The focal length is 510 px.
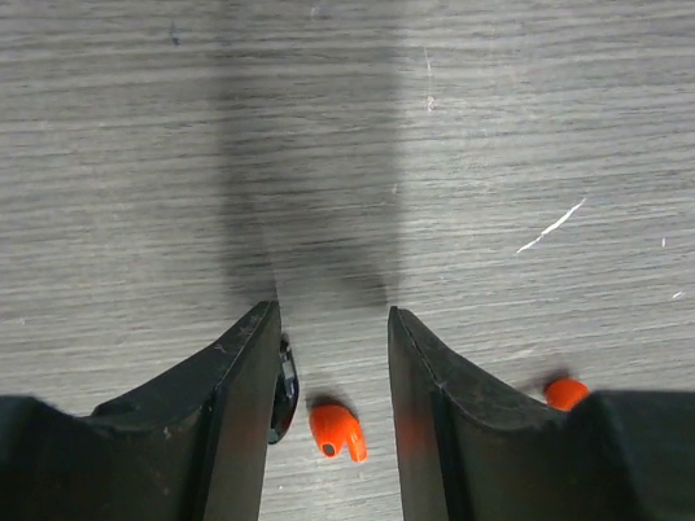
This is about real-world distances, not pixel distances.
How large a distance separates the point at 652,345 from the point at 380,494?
11.7 centimetres

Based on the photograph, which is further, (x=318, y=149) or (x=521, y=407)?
(x=318, y=149)

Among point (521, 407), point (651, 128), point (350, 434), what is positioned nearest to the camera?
point (521, 407)

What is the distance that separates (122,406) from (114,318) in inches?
3.09

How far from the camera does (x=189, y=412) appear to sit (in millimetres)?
70

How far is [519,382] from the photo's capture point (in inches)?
7.24

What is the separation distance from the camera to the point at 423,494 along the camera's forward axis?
0.287ft

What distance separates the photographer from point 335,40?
11.8 cm

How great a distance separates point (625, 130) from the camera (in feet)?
0.47

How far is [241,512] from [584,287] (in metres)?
0.13

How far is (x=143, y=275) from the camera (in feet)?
0.46

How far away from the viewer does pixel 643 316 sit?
0.18 metres

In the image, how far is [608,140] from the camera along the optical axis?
0.469 ft

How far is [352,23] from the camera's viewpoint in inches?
4.61

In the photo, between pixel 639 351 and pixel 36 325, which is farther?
pixel 639 351

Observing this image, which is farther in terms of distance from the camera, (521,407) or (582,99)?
(582,99)

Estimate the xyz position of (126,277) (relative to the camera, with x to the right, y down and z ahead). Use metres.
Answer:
(-0.061, 0.005, 0.139)

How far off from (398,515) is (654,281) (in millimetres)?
134

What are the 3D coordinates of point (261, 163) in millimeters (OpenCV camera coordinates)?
(-22, -25, 130)

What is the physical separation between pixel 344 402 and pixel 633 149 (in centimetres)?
11.9

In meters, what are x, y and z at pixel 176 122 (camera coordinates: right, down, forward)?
(-0.041, -0.033, 0.121)

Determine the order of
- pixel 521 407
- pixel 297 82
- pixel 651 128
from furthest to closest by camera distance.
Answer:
pixel 651 128, pixel 297 82, pixel 521 407

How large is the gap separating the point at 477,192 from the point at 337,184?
40 mm
